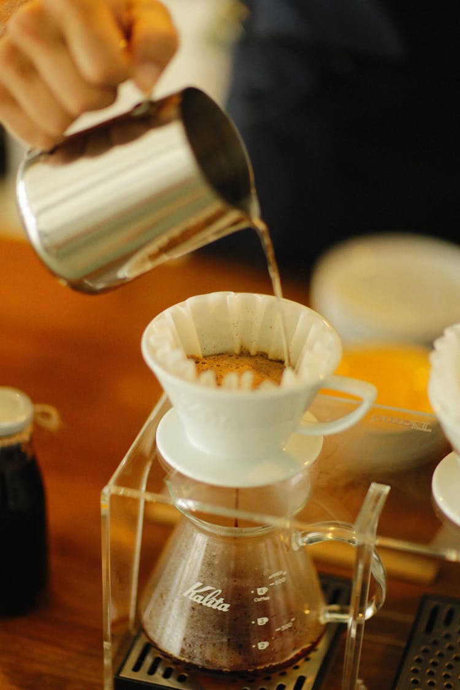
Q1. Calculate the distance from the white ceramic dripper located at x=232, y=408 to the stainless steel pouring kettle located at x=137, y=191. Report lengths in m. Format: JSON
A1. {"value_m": 0.128}

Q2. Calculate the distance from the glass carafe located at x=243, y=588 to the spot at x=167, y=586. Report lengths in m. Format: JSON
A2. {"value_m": 0.049}

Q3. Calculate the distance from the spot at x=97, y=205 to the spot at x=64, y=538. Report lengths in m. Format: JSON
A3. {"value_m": 0.285}

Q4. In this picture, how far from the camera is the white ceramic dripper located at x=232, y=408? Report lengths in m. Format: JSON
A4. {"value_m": 0.689}

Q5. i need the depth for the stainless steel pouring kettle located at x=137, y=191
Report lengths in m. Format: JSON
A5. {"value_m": 0.713}

